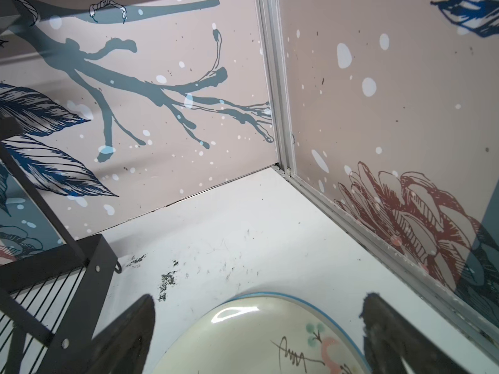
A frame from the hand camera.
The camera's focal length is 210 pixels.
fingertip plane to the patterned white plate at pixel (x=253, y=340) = 6.5cm
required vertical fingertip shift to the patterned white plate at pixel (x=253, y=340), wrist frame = down: 14.7cm
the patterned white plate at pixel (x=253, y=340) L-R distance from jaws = left: 0.5cm
